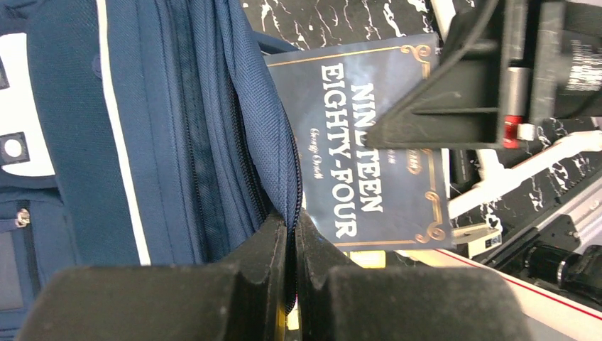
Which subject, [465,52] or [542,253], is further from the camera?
[542,253]

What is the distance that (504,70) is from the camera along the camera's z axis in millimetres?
173

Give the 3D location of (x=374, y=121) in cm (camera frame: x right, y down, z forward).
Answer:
(5.3, -3.5, 20.5)

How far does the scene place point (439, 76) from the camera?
189 mm

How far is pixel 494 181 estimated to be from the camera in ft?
1.552

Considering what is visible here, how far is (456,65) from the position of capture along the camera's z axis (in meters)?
0.190

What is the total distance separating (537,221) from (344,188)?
52.0 centimetres

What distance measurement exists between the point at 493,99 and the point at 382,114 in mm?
65

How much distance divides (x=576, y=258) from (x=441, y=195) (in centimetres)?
44.3

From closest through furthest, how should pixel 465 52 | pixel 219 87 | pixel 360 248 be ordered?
pixel 219 87
pixel 465 52
pixel 360 248

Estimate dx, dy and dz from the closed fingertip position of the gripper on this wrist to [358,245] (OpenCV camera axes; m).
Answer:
(0.046, 0.031, 0.060)

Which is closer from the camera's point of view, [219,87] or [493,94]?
[219,87]

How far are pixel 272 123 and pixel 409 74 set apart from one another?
0.397ft

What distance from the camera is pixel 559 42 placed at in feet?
0.553

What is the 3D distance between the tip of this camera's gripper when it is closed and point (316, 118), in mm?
84

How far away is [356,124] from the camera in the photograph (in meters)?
0.207

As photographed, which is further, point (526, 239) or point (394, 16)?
point (526, 239)

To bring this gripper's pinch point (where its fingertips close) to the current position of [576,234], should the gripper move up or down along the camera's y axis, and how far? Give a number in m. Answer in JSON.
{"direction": "down", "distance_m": 0.094}

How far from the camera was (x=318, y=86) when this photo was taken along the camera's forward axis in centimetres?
21.0

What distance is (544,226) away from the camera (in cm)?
54.2

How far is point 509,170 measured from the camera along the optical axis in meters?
0.484

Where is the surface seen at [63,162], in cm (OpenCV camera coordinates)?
(-16.4, -0.8, 21.4)

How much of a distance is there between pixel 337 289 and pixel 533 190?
64.7 centimetres

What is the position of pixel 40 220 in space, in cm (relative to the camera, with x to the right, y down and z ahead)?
(-21.5, 4.0, 25.5)

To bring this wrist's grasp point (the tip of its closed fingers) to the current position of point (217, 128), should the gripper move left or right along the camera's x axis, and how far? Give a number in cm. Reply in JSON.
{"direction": "left", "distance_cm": 3.3}

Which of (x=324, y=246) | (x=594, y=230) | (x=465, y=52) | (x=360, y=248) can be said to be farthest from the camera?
(x=594, y=230)
